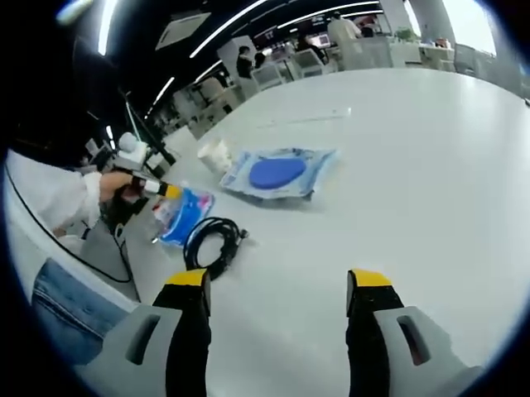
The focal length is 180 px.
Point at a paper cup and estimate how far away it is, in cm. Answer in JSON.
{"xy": [214, 155], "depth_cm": 32.7}
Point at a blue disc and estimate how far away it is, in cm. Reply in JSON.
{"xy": [269, 173], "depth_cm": 29.9}
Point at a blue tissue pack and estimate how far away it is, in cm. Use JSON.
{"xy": [287, 173], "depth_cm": 27.9}
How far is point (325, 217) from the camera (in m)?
0.209
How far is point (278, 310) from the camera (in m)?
0.152
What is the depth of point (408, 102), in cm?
29.5
